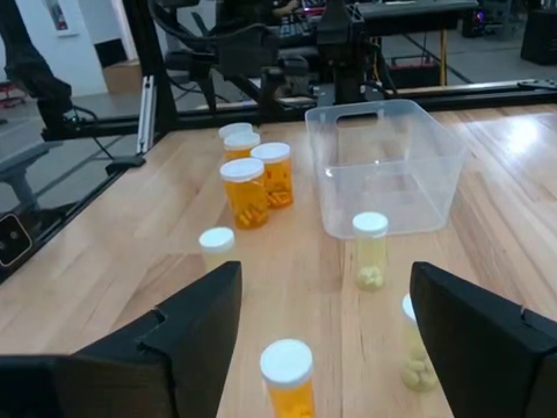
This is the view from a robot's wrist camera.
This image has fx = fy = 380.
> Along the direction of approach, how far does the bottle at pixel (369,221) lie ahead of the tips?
16 centimetres from the fingertips.
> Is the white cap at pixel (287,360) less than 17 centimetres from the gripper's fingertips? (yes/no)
Yes
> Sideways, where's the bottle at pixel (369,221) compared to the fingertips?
Roughly 4 centimetres right.
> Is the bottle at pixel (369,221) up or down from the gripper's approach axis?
In the gripper frame, the vertical direction toward the bottle at pixel (369,221) is down.
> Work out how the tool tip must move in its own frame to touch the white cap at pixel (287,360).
Go 1 centimetre left, 7 centimetres down and 4 centimetres forward.
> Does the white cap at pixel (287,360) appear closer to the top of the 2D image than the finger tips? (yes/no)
No.
